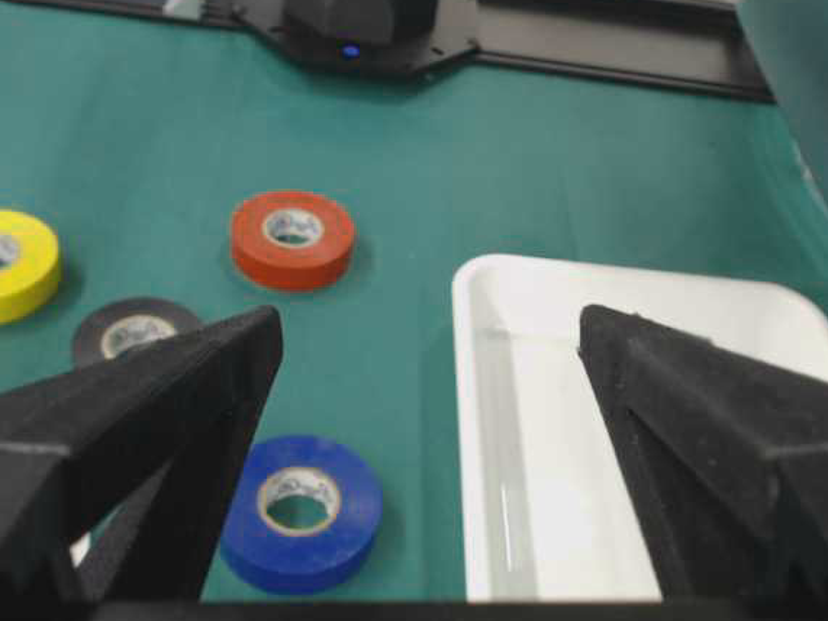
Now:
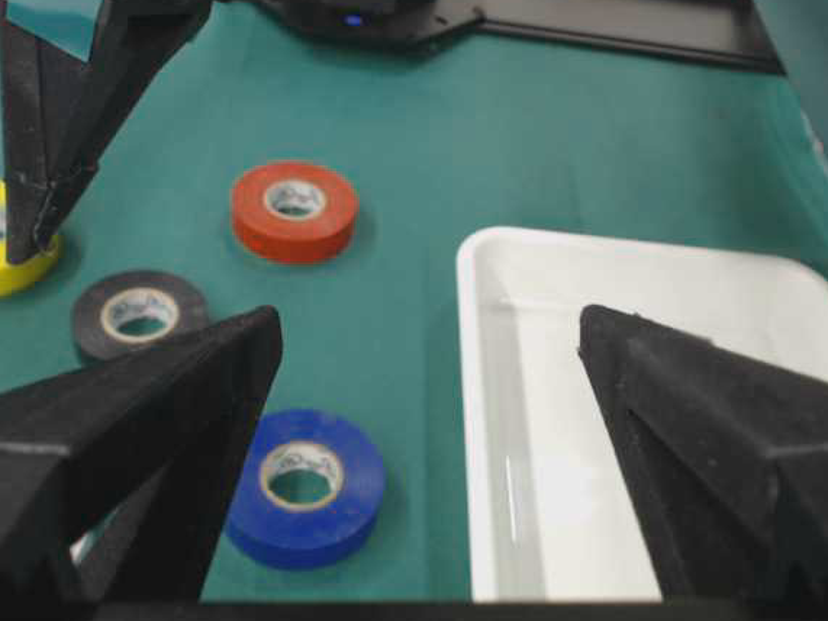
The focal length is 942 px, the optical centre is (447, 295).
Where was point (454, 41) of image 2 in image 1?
[450, 71]
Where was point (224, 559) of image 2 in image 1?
[221, 582]
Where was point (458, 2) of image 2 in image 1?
[454, 33]
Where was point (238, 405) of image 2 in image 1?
on the gripper
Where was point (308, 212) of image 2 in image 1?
[306, 240]
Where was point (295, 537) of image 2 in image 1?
[292, 561]
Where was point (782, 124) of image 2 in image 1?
[773, 152]
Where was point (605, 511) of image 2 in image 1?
[600, 535]
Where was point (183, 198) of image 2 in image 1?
[183, 226]
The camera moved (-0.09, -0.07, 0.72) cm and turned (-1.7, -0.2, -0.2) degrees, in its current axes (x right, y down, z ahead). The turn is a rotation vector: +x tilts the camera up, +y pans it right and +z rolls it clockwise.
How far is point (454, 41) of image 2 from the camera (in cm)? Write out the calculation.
Same point in image 1: (450, 71)
Lens distortion: small
Corrected for the turn = (450, 71) rotated by (1.7, 0.2, 0.2) degrees = (454, 41)
Shift in x = 454 - 454 = 0 px, too small to triangulate
Estimated depth ≈ 74.0 cm
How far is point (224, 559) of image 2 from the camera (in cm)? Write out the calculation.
Same point in image 1: (221, 582)
Lens distortion: small
Corrected for the turn = (221, 582) rotated by (1.7, 0.2, 0.2) degrees = (225, 551)
Shift in y = 551 - 559 = -8 px, too small to triangulate
Estimated depth ≈ 39.2 cm
